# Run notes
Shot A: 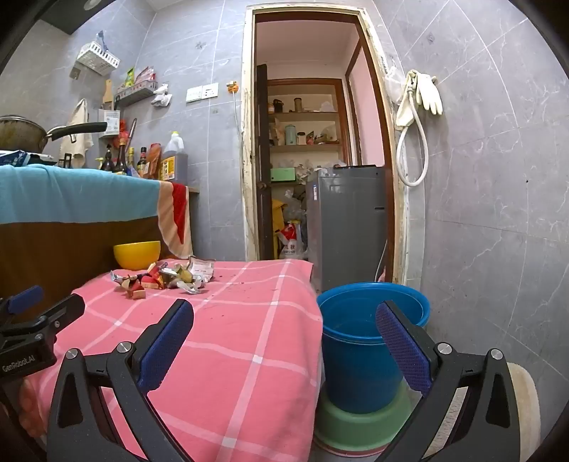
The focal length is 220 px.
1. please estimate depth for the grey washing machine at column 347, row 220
1.31 metres
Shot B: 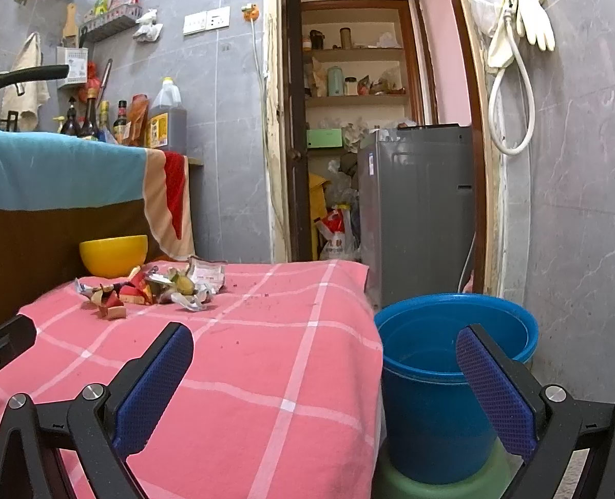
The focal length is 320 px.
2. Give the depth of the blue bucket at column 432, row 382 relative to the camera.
0.33 metres
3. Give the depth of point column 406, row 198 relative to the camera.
1.27 metres
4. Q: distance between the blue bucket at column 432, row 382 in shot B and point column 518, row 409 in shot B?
0.31 metres
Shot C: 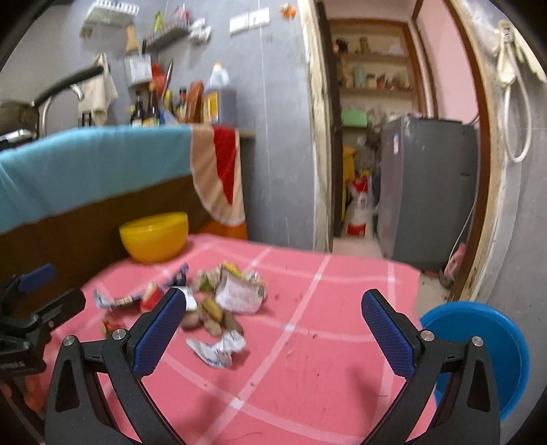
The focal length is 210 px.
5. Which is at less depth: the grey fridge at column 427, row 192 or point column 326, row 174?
point column 326, row 174
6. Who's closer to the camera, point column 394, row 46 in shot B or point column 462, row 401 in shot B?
point column 462, row 401 in shot B
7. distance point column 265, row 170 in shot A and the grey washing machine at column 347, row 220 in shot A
0.83 metres
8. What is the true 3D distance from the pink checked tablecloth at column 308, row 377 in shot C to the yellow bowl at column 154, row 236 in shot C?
0.29 metres
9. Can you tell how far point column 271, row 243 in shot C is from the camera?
0.83 metres
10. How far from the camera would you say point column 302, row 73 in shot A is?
1.95 metres
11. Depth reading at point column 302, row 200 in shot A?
1.90 metres
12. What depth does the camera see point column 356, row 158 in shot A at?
1.98 metres
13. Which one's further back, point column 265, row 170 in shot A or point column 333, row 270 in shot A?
point column 265, row 170 in shot A
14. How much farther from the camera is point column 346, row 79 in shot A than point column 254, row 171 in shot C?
1.08 metres
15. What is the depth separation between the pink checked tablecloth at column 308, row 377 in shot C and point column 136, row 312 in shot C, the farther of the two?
0.07 metres
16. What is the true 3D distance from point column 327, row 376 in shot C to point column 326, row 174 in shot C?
0.64 metres
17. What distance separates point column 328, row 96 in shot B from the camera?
2.04 metres
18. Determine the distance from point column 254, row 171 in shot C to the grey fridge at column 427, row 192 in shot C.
0.86 metres
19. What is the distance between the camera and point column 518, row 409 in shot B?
0.06 metres
